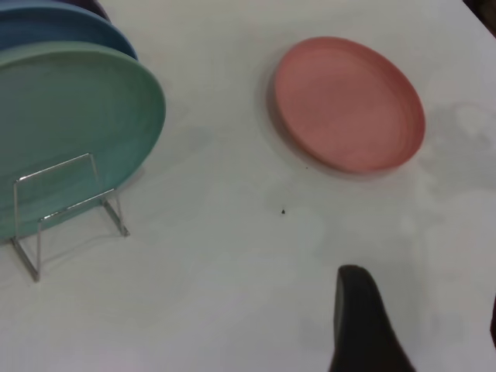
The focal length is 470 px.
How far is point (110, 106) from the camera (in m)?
0.368
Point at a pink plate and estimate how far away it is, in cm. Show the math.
Location: (349, 106)
Edges: (276, 70), (421, 142)
Apparent size = √((421 - 276)² + (142 - 70)²) = 162 px
Real size ≈ 20.1 cm
Distance from the camera = focal length × real size / apparent size = 470 × 20.1 / 162 = 58.3 cm
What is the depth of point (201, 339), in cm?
42.4
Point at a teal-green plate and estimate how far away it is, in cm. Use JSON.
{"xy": [76, 98], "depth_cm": 33.9}
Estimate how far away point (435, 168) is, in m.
0.609
